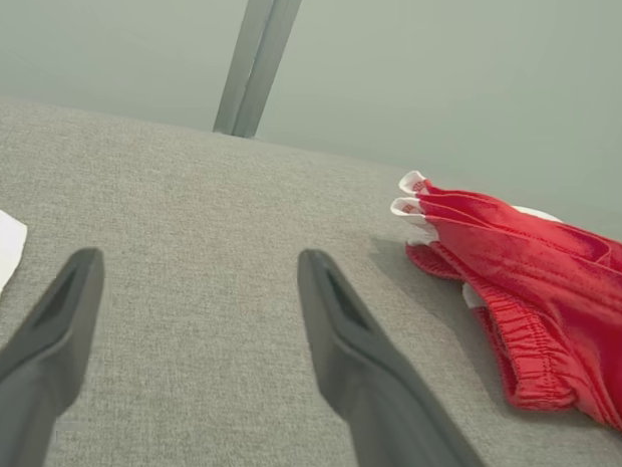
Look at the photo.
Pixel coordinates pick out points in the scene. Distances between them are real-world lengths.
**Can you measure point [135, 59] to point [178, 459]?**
24.5 in.

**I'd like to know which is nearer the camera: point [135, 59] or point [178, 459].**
Point [178, 459].

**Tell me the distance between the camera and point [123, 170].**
12.8 in.

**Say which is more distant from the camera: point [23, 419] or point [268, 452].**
Point [268, 452].

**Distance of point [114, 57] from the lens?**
25.8 in.

